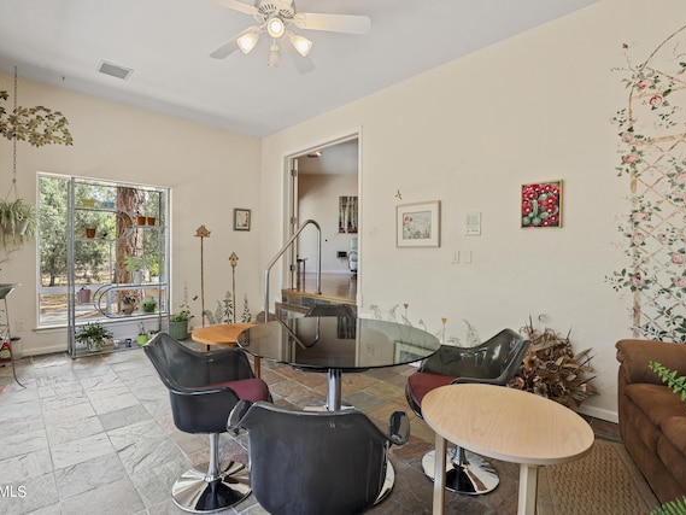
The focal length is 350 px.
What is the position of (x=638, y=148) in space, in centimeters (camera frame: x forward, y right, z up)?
(253, 203, 75)

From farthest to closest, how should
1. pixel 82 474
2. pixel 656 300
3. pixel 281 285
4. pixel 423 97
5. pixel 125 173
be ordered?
pixel 281 285
pixel 125 173
pixel 423 97
pixel 656 300
pixel 82 474

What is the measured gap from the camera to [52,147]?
3844 mm

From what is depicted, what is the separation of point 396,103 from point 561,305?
2.59 metres

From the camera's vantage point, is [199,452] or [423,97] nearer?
[199,452]

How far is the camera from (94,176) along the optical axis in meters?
4.14

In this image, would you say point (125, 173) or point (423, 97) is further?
point (125, 173)

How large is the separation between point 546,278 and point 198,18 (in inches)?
135

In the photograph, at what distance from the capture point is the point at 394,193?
3.94 metres

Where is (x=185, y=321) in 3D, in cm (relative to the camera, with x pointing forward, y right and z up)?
(478, -220, -89)

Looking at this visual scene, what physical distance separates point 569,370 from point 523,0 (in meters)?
2.70

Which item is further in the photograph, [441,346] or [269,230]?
[269,230]

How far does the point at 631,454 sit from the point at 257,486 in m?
2.19

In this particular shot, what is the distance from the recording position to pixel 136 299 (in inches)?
182

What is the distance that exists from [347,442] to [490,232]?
2.56 m

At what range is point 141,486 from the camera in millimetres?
1834

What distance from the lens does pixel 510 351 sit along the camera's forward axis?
2098mm

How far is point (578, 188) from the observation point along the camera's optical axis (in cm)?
275

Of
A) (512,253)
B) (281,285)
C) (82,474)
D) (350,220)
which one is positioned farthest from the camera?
(350,220)

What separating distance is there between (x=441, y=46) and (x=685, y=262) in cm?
246

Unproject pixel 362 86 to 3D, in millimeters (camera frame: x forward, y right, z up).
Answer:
(3928, 204, 1904)

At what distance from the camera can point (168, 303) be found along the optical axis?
4629 mm

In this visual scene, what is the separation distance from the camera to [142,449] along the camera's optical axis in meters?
2.17
